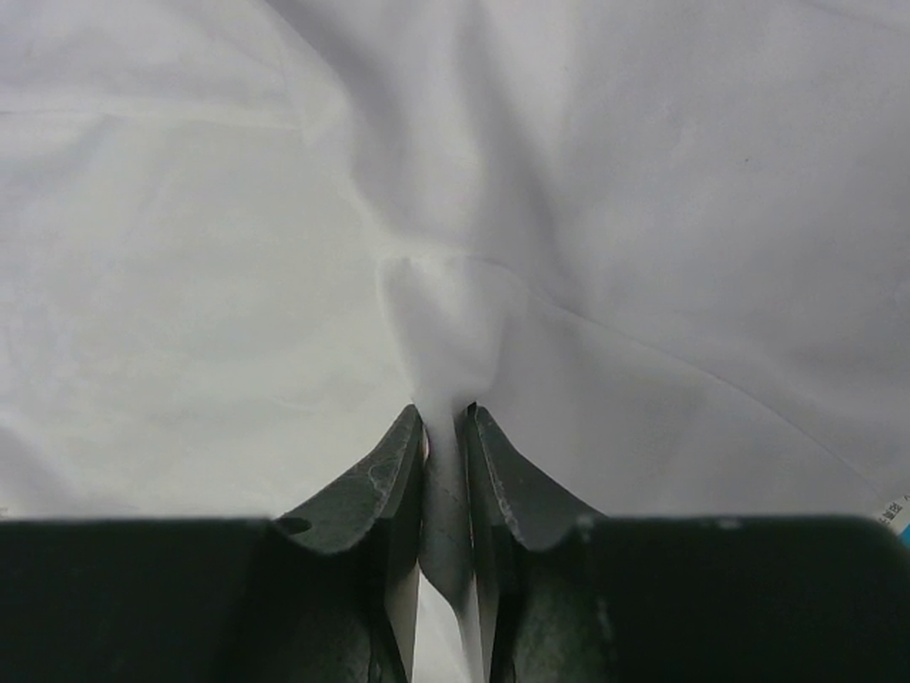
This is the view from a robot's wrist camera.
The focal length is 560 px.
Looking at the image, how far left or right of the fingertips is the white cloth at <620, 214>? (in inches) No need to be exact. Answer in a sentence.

The TCP must translate sideways to align with the white cloth at <620, 214>, by 2 inches to the right.

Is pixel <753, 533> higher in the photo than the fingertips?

No.

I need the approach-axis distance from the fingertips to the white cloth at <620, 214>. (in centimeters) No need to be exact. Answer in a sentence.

Ignoring sideways offset, the white cloth at <620, 214> is ahead of the fingertips along the tool axis by 6 centimeters.

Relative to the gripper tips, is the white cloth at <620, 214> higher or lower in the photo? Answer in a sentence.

In the photo, the white cloth at <620, 214> appears higher than the gripper tips.

